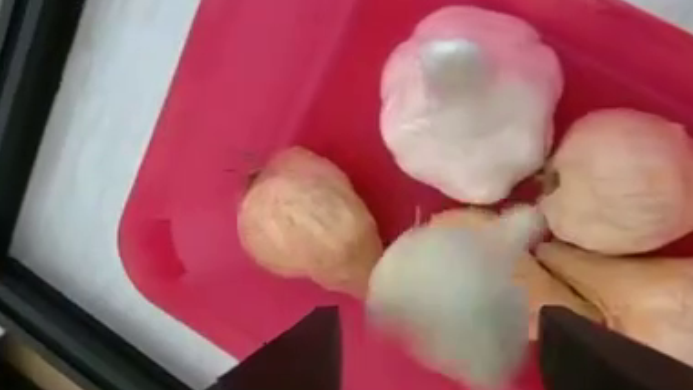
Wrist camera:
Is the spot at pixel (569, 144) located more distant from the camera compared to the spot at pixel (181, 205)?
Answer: nope
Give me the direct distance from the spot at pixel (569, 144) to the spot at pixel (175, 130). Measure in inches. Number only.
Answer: 4.3
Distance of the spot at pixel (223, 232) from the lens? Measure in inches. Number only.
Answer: 8.2
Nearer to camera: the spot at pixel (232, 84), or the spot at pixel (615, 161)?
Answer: spot at pixel (615, 161)
